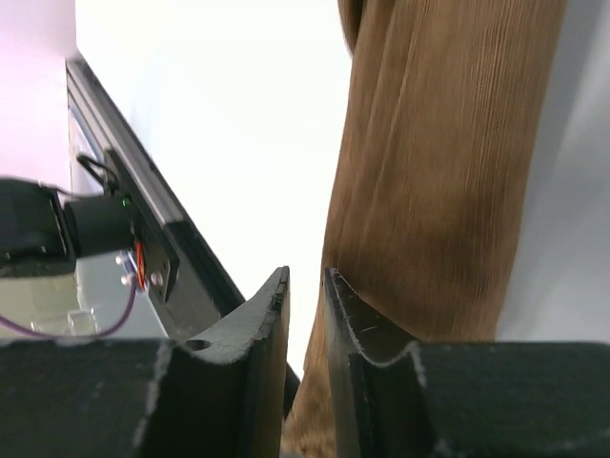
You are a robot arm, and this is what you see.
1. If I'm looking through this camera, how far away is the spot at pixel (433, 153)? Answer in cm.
11.8 centimetres
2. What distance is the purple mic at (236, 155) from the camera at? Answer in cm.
Purple mic not visible
